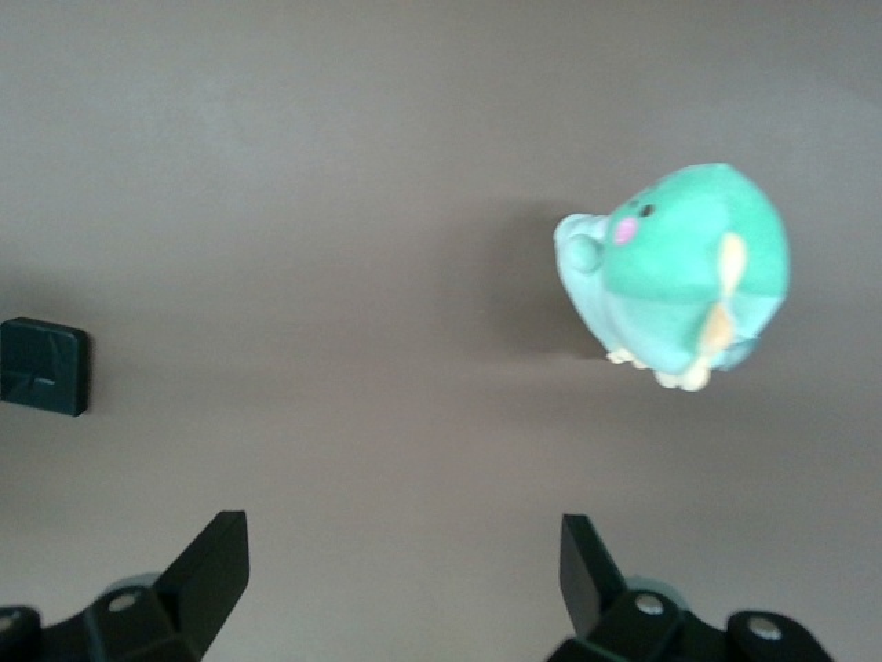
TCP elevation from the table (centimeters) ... 32.6
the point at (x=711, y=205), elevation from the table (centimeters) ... 16.8
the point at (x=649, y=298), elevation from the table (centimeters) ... 16.6
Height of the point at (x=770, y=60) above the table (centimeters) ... 0.0
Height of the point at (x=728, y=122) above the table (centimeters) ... 0.0
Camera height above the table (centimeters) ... 47.1
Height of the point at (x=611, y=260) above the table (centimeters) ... 14.2
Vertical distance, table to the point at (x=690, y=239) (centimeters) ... 17.2
